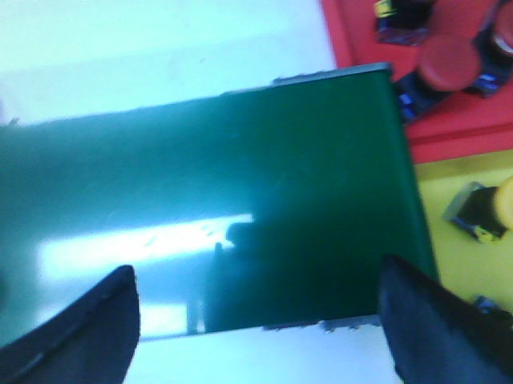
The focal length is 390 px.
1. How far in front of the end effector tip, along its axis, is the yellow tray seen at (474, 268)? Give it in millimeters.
162
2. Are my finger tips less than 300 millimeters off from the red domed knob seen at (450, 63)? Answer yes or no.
yes
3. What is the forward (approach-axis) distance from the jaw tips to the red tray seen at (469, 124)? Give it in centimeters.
21.6
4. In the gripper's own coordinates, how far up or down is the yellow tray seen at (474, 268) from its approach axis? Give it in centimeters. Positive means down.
+9.5
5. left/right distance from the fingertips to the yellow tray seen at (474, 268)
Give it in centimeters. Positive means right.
+16.2
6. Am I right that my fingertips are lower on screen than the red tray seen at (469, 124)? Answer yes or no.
yes
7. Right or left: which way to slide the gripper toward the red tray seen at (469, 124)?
right
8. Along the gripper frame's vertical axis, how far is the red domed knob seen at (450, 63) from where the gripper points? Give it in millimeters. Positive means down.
-53
